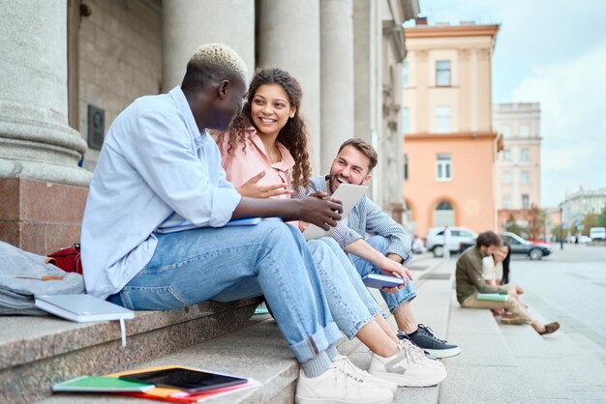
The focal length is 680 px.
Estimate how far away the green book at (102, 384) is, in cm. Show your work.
Opposite edges: (52, 386), (154, 386)
Real size ~ 34.4 cm
Size in pixels = 154 - 52 = 102 px
Distance from the camera = focal length * real size / size in pixels = 680 * 34.4 / 102 = 229.3 cm
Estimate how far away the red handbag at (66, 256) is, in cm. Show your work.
Opposite edges: (47, 258), (81, 258)
Real size ~ 16.6 cm
Size in pixels = 81 - 47 = 34 px
Distance from the camera = focal length * real size / size in pixels = 680 * 16.6 / 34 = 332.0 cm
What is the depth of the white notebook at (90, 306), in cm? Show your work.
Opposite edges: (38, 308), (127, 308)
Real size ~ 34.1 cm
Size in pixels = 127 - 38 = 89 px
Distance from the camera = focal length * real size / size in pixels = 680 * 34.1 / 89 = 260.5 cm
